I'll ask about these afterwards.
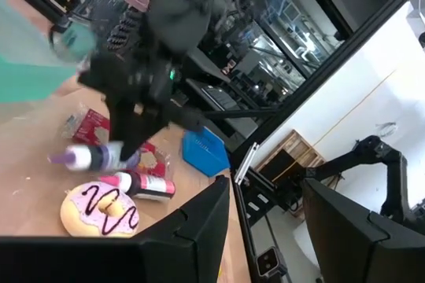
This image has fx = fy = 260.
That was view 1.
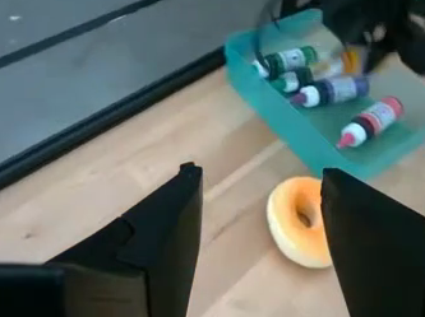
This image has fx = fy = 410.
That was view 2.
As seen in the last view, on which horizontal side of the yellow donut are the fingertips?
left
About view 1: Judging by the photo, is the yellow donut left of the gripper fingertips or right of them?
left
